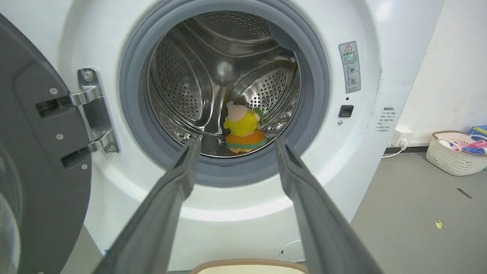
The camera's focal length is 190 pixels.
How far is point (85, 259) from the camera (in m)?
0.52
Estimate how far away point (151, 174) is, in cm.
35.7
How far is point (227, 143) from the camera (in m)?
0.66
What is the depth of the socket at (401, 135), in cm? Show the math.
Real size ≈ 11.3 cm
Endpoints: (398, 146), (405, 127)
Size in pixels = √((405 - 398)² + (146 - 127)²) = 20 px
Depth = focal length · real size / size in pixels = 190 · 11.3 / 20 = 107.3 cm
